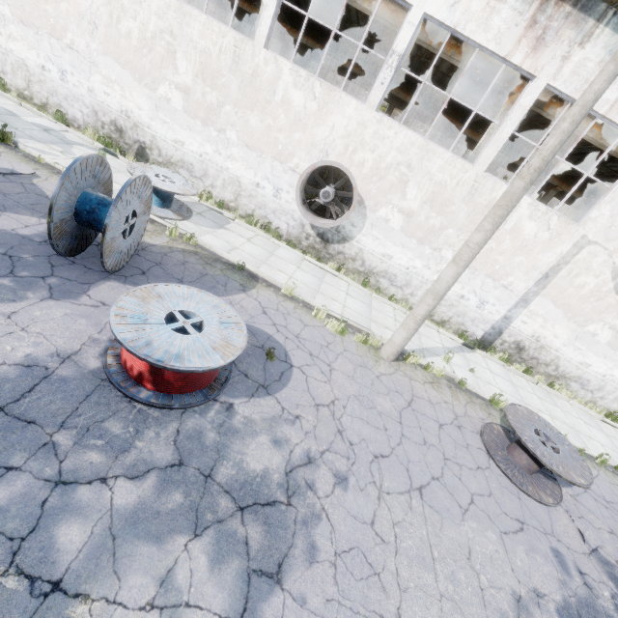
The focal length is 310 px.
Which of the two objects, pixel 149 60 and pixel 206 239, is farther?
pixel 149 60

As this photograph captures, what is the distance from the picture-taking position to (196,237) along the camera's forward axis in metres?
9.12

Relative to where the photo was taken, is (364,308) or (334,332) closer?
(334,332)

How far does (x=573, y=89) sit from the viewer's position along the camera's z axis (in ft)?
29.1

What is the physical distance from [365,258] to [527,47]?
7496mm

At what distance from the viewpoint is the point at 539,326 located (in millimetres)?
11992

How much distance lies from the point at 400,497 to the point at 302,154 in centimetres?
1061

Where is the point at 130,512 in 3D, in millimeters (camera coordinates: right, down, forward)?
(-2013, 2297, 3492)

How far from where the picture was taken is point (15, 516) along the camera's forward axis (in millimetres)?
3068

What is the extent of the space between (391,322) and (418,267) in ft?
8.71

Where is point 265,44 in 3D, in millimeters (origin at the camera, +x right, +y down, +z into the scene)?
(-1413, -8493, 9938)

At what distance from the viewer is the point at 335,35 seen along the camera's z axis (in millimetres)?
23234

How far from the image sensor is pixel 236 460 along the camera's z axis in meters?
4.50

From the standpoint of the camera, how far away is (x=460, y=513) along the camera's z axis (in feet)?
18.2

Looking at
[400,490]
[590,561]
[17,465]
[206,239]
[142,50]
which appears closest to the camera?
[17,465]

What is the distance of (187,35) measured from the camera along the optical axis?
1016 centimetres

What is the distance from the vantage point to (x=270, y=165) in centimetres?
1140

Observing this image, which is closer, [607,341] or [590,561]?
[590,561]

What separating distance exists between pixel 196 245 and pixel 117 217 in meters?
3.48

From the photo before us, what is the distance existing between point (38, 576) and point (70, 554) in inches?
9.9

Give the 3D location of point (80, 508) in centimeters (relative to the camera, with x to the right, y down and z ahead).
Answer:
(-246, 215, 333)

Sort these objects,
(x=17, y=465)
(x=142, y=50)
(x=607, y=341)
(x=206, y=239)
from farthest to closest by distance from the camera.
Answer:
(x=607, y=341), (x=142, y=50), (x=206, y=239), (x=17, y=465)

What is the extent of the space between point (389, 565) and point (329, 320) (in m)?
5.40
